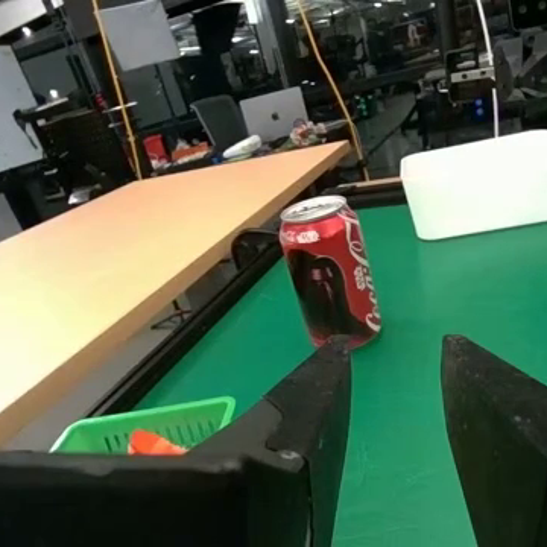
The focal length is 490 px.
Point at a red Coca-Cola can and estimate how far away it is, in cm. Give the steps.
Pixel: (321, 236)
Edges: (293, 282), (369, 264)
Span in the image = sqrt((369 - 293)^2 + (282 - 264)^2) = 78 px
Real span: about 6.3 cm
Distance = focal length * real span / span in the image = 490 * 6.3 / 78 = 39.6 cm
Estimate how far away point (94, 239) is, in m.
0.963
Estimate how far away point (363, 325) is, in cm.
41.3
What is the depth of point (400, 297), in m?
0.490
